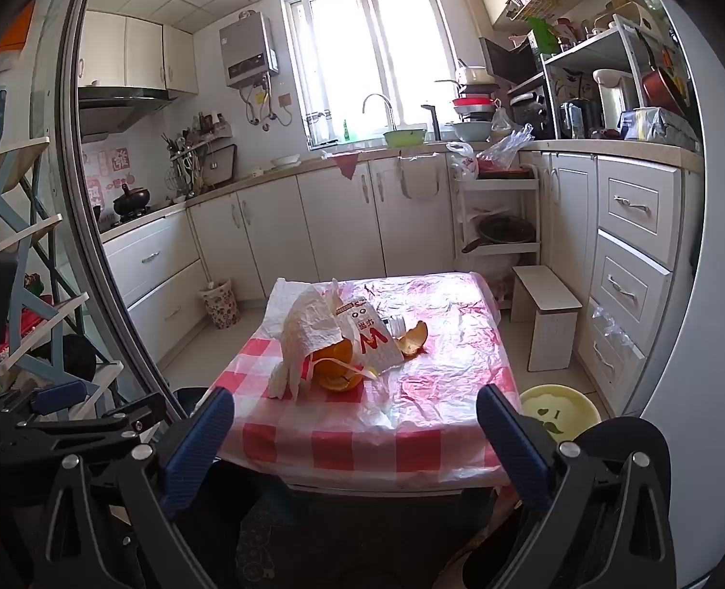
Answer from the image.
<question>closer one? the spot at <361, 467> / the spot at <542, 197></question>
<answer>spot at <361, 467></answer>
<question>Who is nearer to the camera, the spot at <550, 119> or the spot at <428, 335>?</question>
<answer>spot at <428, 335></answer>
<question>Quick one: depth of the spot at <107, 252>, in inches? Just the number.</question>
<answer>38</answer>
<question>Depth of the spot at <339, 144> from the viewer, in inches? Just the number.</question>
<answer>72</answer>
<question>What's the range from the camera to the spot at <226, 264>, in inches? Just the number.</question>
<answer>66</answer>
